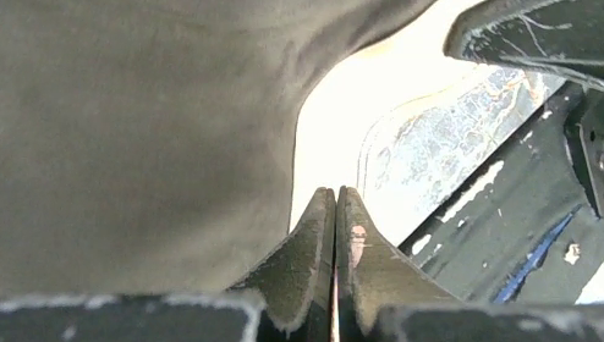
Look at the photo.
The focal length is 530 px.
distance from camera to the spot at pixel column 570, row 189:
0.280 meters
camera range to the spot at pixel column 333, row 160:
0.176 meters
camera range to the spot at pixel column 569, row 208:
0.281 meters
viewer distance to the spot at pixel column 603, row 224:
0.301 meters
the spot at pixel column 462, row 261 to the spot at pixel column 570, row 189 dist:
0.090 meters
